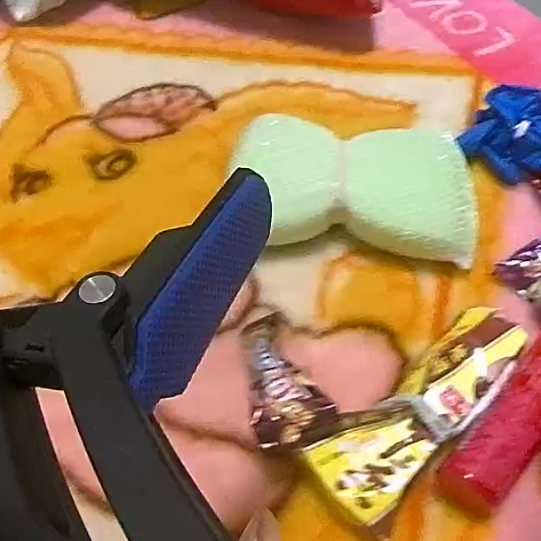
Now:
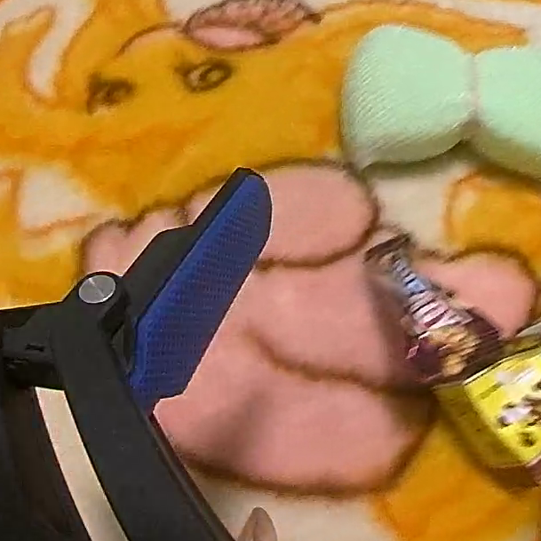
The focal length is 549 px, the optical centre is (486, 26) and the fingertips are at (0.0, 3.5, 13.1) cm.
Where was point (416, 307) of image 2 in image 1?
[267, 381]
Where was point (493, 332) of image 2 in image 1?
[331, 407]
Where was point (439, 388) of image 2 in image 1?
[292, 453]
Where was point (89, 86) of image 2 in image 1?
[13, 176]
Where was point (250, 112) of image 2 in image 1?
[149, 199]
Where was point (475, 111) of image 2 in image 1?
[339, 198]
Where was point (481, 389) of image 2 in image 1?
[321, 456]
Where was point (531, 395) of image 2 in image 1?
[373, 463]
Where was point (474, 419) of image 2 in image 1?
[320, 482]
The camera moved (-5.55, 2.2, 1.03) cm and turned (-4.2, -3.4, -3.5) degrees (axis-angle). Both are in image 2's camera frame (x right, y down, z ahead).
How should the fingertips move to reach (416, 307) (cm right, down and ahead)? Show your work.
Match in image 1: (267, 381)
Lens distortion: too large to triangulate
Estimated depth ≈ 16.2 cm
Right of the camera ≈ -2.3 cm
Down from the camera ≈ 9.2 cm
From the fingertips = (right, down, depth) - fingertips = (-2.3, 9.2, 16.2) - (0.0, 3.5, 13.1) = (-2.3, 5.7, 3.1) cm
Between the fingers? no
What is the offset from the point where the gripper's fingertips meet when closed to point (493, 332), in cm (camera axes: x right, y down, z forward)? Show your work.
Match in image 1: (331, 407)
Lens distortion: too large to triangulate
Estimated depth ≈ 15.3 cm
Right of the camera ≈ 0.2 cm
Down from the camera ≈ 9.6 cm
From the fingertips = (right, down, depth) - fingertips = (0.2, 9.6, 15.3) - (0.0, 3.5, 13.1) = (0.2, 6.1, 2.2) cm
Between the fingers? no
